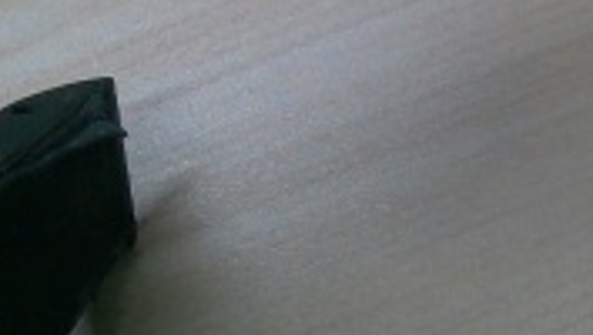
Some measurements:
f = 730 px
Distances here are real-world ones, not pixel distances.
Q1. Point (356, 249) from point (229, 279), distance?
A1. 0.7 inches

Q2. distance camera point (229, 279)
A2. 4.0 inches

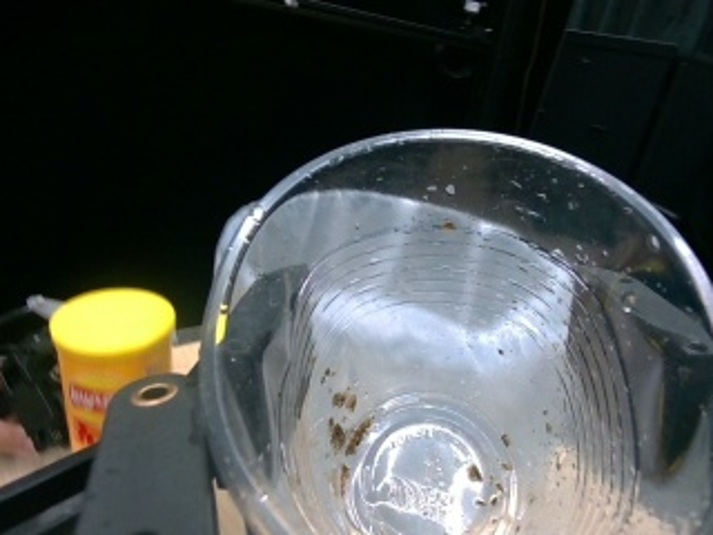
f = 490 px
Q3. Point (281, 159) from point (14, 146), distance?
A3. 23.1 inches

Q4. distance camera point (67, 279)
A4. 47.2 inches

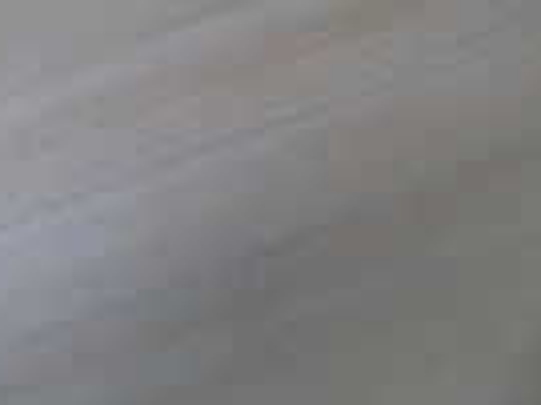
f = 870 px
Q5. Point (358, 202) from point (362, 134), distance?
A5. 0.4 inches

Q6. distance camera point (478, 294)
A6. 4.4 inches

